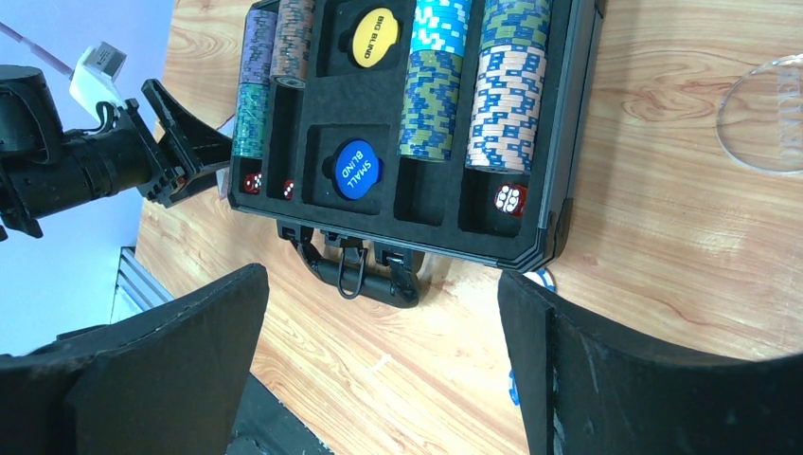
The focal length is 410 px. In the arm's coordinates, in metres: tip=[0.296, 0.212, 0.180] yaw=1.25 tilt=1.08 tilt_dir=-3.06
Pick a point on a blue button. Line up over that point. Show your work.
Blue button: at (357, 168)
Going straight down, the gripper lands at: (533, 264)
Error right in the picture ~ -0.131 m
Error up in the picture ~ 0.079 m
Picture right, in the arm's axes = (cos(yaw), sin(yaw)) = (cos(1.25), sin(1.25)) = (0.315, 0.949)
Picture up, in the arm's axes = (-sin(yaw), cos(yaw)) = (-0.949, 0.315)
Move = error right * picture right + error up * picture up = -0.131 * (0.315, 0.949) + 0.079 * (-0.949, 0.315) = (-0.116, -0.099) m
Target = tip + move = (0.296, 0.212) + (-0.116, -0.099) = (0.180, 0.113) m
Length of the move = sqrt((-0.116)**2 + (-0.099)**2) = 0.153 m
Lined up to begin with (within 0.02 m)? 0.153 >= 0.02, so no
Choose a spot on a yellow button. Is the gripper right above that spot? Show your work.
Yellow button: at (372, 36)
Going straight down, the gripper lands at: (533, 264)
Error right in the picture ~ -0.112 m
Error up in the picture ~ 0.185 m
Picture right, in the arm's axes = (cos(yaw), sin(yaw)) = (cos(1.25), sin(1.25)) = (0.315, 0.949)
Picture up, in the arm's axes = (-sin(yaw), cos(yaw)) = (-0.949, 0.315)
Move = error right * picture right + error up * picture up = -0.112 * (0.315, 0.949) + 0.185 * (-0.949, 0.315) = (-0.211, -0.048) m
Target = tip + move = (0.296, 0.212) + (-0.211, -0.048) = (0.085, 0.164) m
Length of the move = sqrt((-0.211)**2 + (-0.048)**2) = 0.216 m
Lined up (within 0.02 m)? 0.216 >= 0.02, so no
